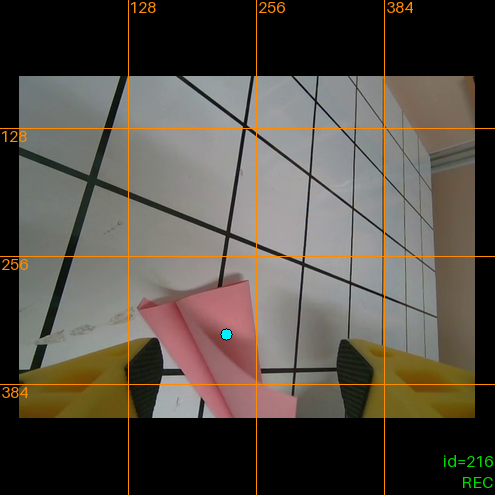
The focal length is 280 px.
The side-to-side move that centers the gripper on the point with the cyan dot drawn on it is 16 millimeters left.
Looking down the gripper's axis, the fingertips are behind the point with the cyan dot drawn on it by 89 millimeters.
